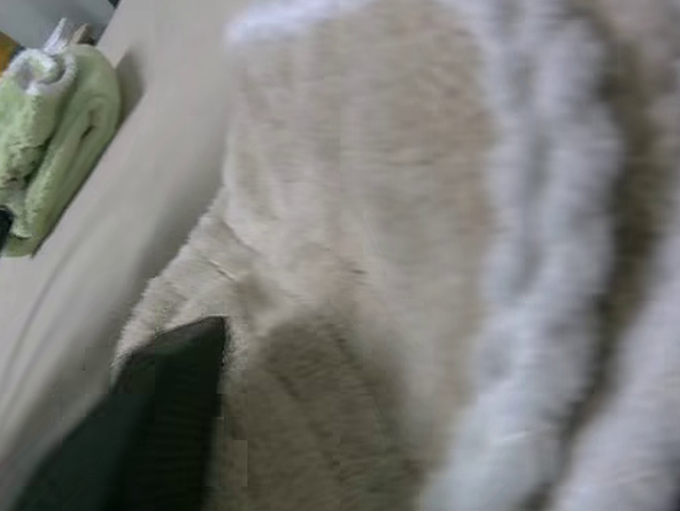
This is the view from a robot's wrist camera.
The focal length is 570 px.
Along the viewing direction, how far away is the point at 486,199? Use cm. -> 6.9 centimeters.
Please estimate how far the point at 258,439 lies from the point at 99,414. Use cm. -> Looks like 2.7 centimeters.
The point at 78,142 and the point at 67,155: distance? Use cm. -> I get 1.3 centimeters.
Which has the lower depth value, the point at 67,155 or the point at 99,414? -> The point at 99,414, it seems.
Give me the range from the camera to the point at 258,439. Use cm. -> The camera is 8.7 centimeters from the point at 258,439.
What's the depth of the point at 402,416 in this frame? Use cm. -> Its depth is about 8.1 centimeters.
